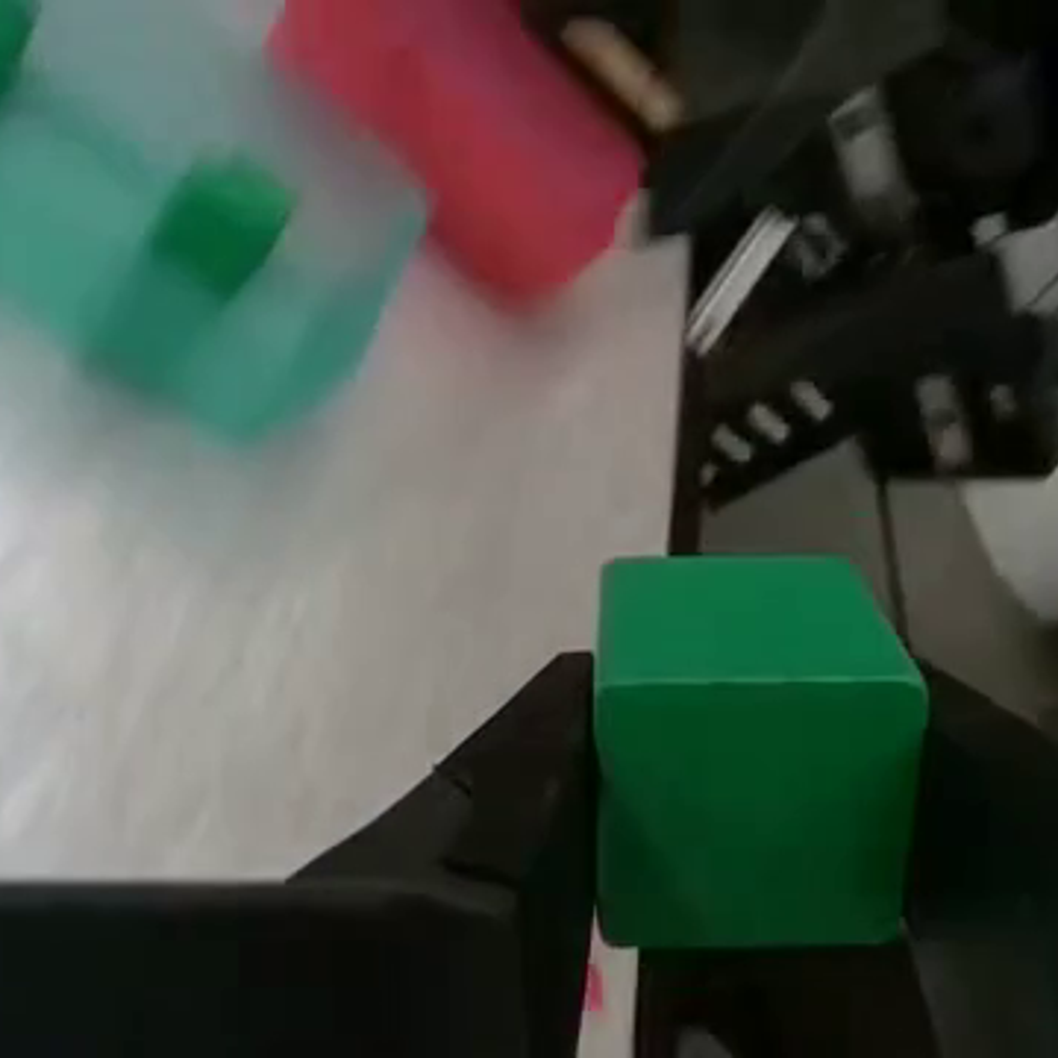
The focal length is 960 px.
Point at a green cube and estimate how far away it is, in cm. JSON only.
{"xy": [762, 692], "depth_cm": 8.1}
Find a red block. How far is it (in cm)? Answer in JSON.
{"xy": [454, 127], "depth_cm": 44.5}
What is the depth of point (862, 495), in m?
2.735
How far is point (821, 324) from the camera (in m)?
0.202
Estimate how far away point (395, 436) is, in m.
0.413
